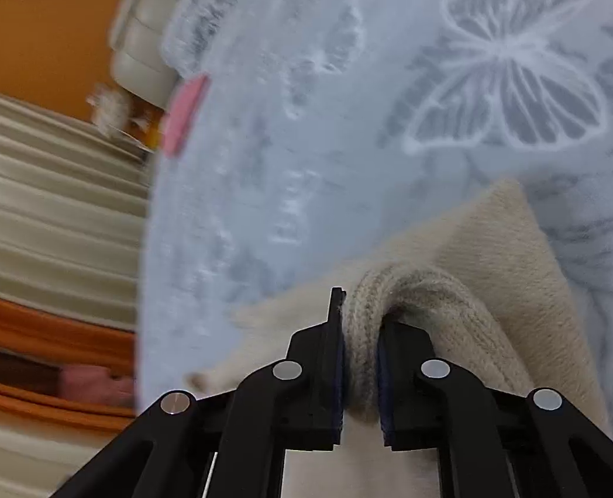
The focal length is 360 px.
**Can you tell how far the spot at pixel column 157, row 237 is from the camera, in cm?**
I'd say 82.7 centimeters.

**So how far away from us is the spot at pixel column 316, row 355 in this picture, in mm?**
Looks like 90 millimeters.

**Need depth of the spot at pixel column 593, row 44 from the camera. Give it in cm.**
Its depth is about 9.3 centimeters.

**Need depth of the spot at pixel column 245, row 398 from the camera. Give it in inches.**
I'd estimate 2.8 inches.

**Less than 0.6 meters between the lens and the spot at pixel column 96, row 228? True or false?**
False

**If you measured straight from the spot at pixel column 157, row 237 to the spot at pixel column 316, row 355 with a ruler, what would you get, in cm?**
They're about 82.3 centimeters apart.

